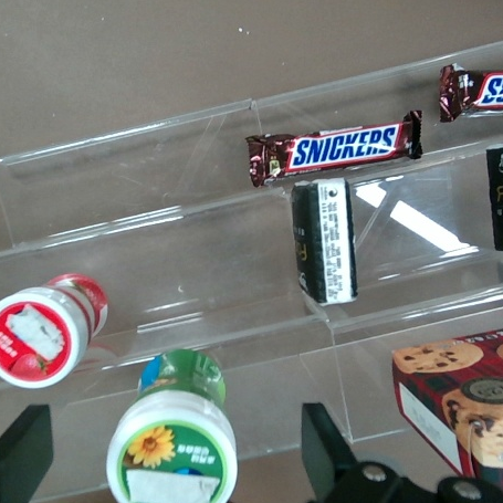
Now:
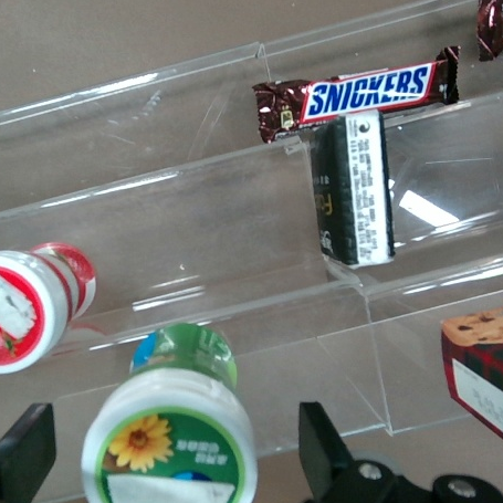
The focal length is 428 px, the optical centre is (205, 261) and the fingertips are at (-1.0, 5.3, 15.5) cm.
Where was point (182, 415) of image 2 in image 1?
[182, 427]
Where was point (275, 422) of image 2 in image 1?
[257, 431]
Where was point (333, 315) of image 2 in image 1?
[305, 344]
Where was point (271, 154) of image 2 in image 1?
[259, 202]
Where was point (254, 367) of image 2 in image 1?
[240, 385]
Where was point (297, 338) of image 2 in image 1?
[276, 361]
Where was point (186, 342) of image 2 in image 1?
[184, 367]
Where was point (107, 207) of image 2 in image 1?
[118, 244]
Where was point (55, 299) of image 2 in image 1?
[79, 328]
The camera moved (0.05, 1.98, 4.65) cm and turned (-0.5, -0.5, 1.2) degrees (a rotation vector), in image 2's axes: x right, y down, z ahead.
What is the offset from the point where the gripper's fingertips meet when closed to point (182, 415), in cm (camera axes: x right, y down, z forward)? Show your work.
Match in image 1: (182, 427)
Lens distortion: small
Corrected for the turn = (182, 427) rotated by (0.5, 0.5, -1.2) degrees = (189, 423)
Shift in y = 423 − 415 = 8 px, too small to triangulate
Estimated depth ≈ 12.6 cm
Right of the camera = (x − centre x) × depth ÷ focal length = (182 − 205) × 12.6 ÷ 428 = -0.7 cm
Down from the camera = (y − centre y) × depth ÷ focal length = (415 − 261) × 12.6 ÷ 428 = 4.5 cm
Offset = (right, down, depth) − fingertips = (-0.7, 4.5, 12.6) − (-1.0, 5.3, 15.5) = (0.3, -0.8, -2.9) cm
Would the fingertips close on that exact spot? maybe
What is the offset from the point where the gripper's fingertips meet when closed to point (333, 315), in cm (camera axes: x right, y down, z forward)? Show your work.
Match in image 1: (305, 344)
Lens distortion: small
Corrected for the turn = (305, 344) rotated by (0.5, 0.5, -1.2) degrees = (310, 338)
Shift in x = 310 − 333 = -23 px
Pixels from centre = 310 − 205 = 105 px
Depth = (focal length × move right − pixels from centre × move ahead) ÷ shift = (428 × 0.05 − 105 × 4.65) ÷ (-23) = (21.4 − 488.25) ÷ (-23) = -466.85 ÷ (-23) = 20.3 cm
Right of the camera = (x − centre x) × depth ÷ focal length = (333 − 205) × 20.3 ÷ 428 = 6.1 cm
Down from the camera = (y − centre y) × depth ÷ focal length = (315 − 261) × 20.3 ÷ 428 = 2.6 cm
Offset = (right, down, depth) − fingertips = (6.1, 2.6, 20.3) − (-1.0, 5.3, 15.5) = (7.1, -2.7, 4.8) cm
Would the fingertips close on that exact spot? no
